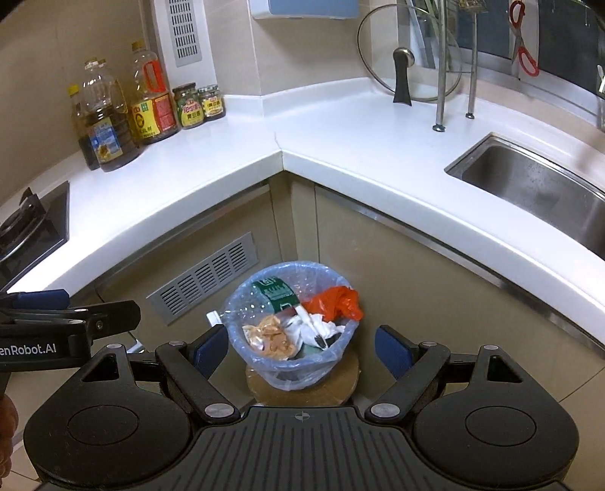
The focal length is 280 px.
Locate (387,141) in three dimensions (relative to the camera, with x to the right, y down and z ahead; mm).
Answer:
(156, -209, 446)

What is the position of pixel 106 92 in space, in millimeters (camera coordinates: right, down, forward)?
(-420, -365, 423)

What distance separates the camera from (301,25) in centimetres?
52.5

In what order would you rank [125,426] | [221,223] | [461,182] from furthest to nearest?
[221,223] > [461,182] > [125,426]

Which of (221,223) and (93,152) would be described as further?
(93,152)

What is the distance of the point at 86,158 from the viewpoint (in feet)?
1.773

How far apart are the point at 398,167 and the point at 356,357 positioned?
412mm

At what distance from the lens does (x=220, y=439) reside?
0.150 feet

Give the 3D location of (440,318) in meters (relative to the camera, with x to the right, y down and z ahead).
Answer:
(0.208, 0.087, 0.367)

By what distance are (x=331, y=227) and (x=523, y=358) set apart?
15.34 inches

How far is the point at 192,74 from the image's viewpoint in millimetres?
623

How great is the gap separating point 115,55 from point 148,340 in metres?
0.712

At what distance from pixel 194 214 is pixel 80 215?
244 millimetres

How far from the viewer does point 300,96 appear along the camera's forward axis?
63.6 centimetres

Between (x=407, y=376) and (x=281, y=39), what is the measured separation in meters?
0.726

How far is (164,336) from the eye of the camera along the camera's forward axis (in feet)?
1.529

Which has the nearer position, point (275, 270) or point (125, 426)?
point (125, 426)

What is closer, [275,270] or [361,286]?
[361,286]

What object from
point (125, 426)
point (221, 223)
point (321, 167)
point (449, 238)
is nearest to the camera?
point (125, 426)

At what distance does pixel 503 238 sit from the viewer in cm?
24.0

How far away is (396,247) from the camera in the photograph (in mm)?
393

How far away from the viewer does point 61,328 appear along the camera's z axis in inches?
3.27

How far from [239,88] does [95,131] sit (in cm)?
38.0
